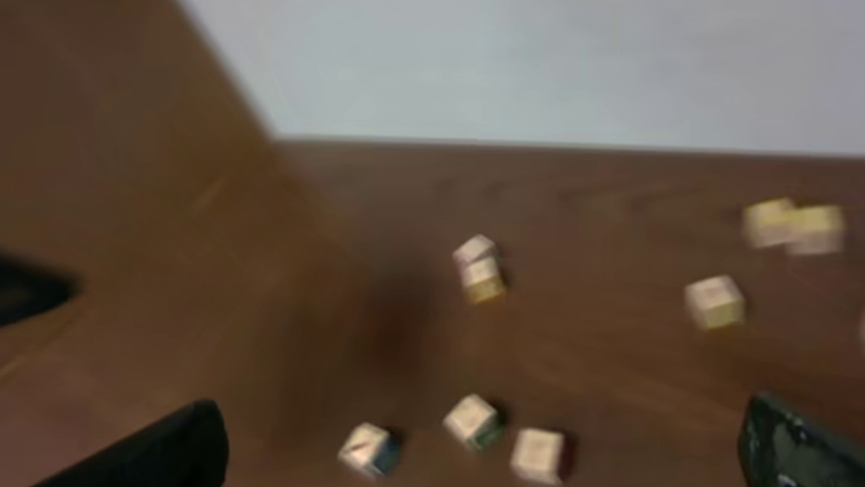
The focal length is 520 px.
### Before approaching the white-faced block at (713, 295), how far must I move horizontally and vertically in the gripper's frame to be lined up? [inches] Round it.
right: 8, down: 6

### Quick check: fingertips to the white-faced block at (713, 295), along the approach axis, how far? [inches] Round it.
12

